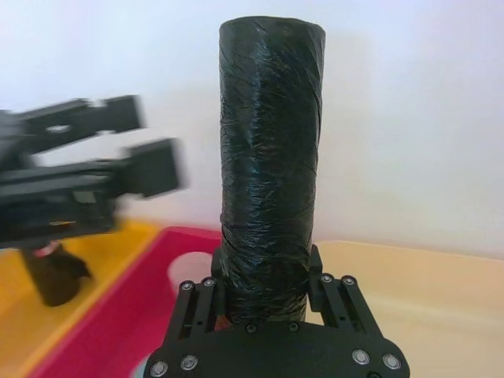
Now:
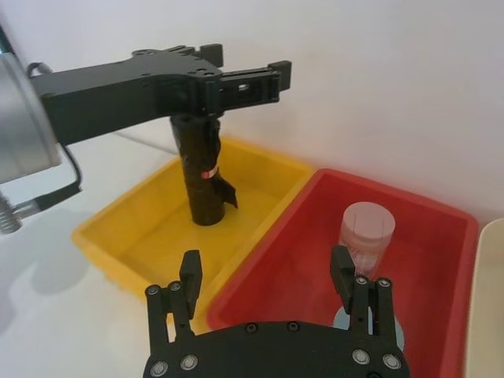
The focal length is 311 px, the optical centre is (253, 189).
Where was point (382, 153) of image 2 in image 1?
[215, 204]
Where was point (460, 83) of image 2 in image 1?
hidden
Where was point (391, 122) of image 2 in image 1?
[212, 177]
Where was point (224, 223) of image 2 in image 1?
[78, 298]
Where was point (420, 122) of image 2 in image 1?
hidden
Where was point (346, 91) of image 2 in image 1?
hidden
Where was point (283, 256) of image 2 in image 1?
[128, 320]
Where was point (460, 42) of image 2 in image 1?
hidden
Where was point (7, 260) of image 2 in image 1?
out of view
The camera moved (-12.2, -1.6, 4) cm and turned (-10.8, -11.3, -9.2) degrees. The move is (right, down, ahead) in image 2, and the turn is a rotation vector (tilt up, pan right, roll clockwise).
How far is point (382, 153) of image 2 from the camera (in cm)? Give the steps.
In image 1: (215, 204)
Lens distortion: small
Corrected for the turn = (215, 204) rotated by (10.8, 11.3, 9.2) degrees = (279, 144)
Parallax in x = 279 - 382 = -103 px
Pixels from centre = 279 - 253 = 26 px
Depth = (focal length × move right - pixels from centre × move ahead) / parallax = (311 × (-12.2) - 26 × 4) / (-103) = (-3794.2 - 104) / (-103) = -3898.2 / (-103) = 37.8 cm
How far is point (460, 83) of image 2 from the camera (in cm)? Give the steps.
In image 1: hidden, so can't triangulate
Depth ≈ 29.4 cm
